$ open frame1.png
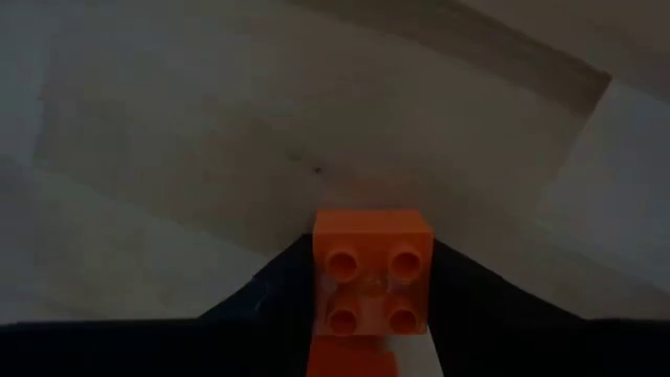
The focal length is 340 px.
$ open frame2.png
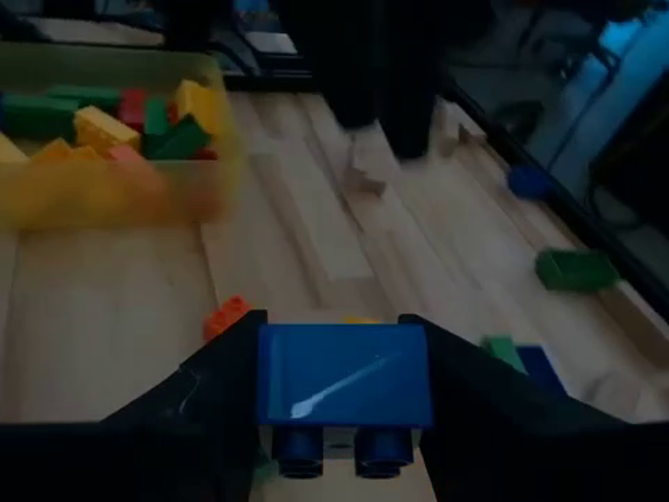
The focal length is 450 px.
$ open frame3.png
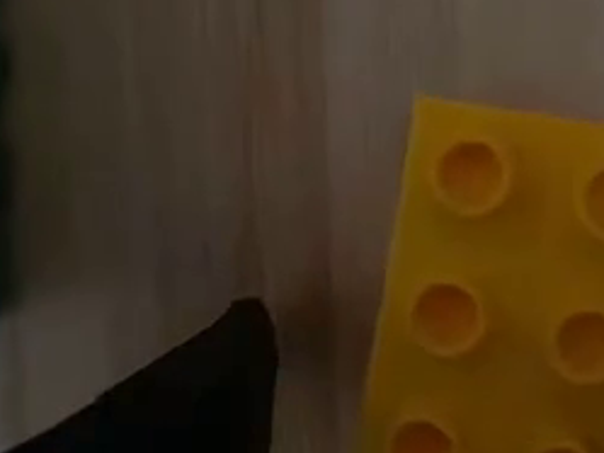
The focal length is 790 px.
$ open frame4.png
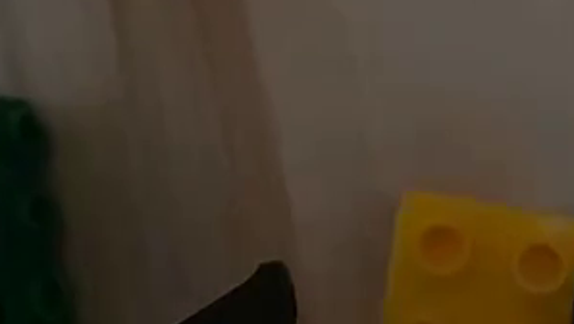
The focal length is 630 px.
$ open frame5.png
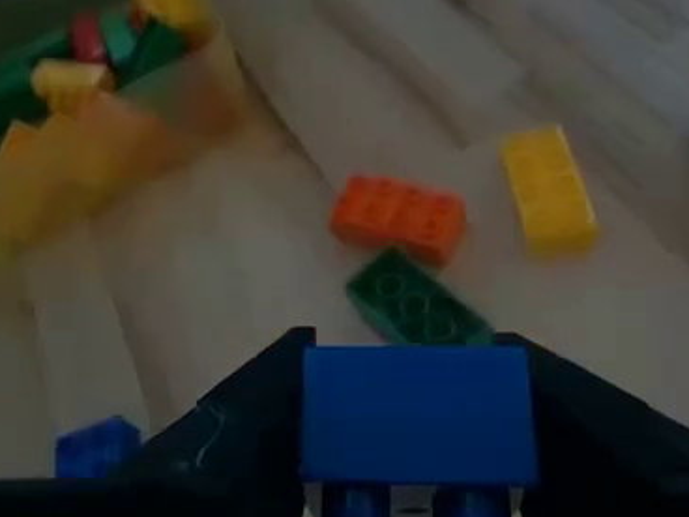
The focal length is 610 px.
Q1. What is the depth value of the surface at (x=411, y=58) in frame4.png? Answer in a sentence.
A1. The photo places the surface at (x=411, y=58) in frame4.png at a depth of 0.122 metres.

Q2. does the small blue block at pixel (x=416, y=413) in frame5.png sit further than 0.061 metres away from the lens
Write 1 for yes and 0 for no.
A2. 1

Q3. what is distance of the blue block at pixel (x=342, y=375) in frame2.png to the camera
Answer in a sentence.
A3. Relative to the camera, the blue block at pixel (x=342, y=375) in frame2.png sits at a depth of 0.083 metres.

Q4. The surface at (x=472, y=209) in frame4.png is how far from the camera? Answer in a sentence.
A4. The surface at (x=472, y=209) in frame4.png has a depth from the camera of 0.100 metres.

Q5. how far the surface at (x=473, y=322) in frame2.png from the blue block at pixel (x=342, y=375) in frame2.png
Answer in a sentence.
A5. The straight-line distance between the surface at (x=473, y=322) in frame2.png and the blue block at pixel (x=342, y=375) in frame2.png is 0.316 metres.

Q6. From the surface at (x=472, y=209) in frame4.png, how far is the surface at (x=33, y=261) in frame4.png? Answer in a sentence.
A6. Taking depth into account, the surface at (x=472, y=209) in frame4.png and the surface at (x=33, y=261) in frame4.png are 0.088 metres apart.

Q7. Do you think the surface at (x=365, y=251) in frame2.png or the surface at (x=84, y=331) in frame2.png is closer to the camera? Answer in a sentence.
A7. In the comparison between the surface at (x=365, y=251) in frame2.png and the surface at (x=84, y=331) in frame2.png, the closer to the camera is the surface at (x=84, y=331) in frame2.png.

